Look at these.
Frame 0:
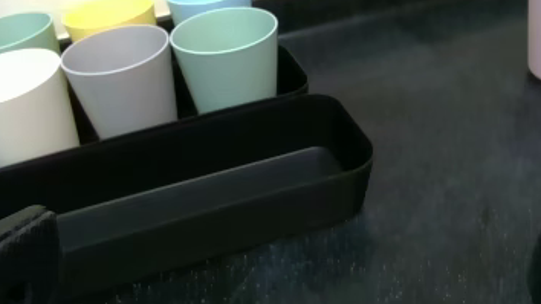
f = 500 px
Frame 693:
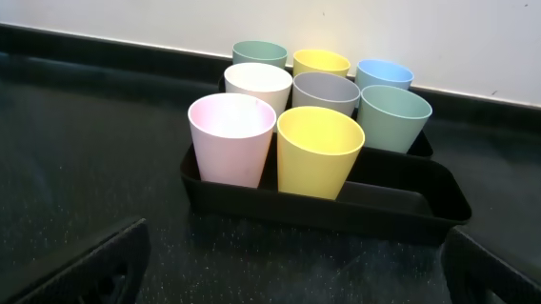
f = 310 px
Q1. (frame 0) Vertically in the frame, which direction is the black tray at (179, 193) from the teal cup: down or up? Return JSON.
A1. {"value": "down"}

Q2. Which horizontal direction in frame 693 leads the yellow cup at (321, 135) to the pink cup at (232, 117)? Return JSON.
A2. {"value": "left"}

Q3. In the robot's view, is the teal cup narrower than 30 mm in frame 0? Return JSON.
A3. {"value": false}

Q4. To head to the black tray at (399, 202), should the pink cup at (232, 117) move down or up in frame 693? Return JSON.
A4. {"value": "down"}

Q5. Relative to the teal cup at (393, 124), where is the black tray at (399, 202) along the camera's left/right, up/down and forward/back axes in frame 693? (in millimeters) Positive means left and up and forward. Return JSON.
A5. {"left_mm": -12, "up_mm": -83, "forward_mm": 14}

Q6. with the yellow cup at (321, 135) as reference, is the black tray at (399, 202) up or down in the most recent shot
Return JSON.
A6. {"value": "down"}

